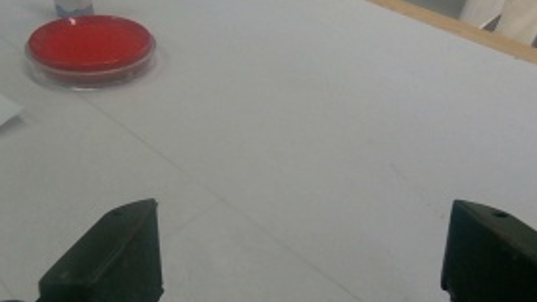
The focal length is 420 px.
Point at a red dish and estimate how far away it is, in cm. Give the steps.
Location: (87, 50)
Endpoints: (27, 50), (153, 50)
Apparent size = 153 - 27 = 126 px
Physical size ≈ 7.4 cm
Distance from the camera = focal length · physical size / apparent size = 420 · 7.4 / 126 = 24.7 cm
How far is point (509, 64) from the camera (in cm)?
33.2
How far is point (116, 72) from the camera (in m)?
0.252
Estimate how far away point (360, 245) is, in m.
0.186
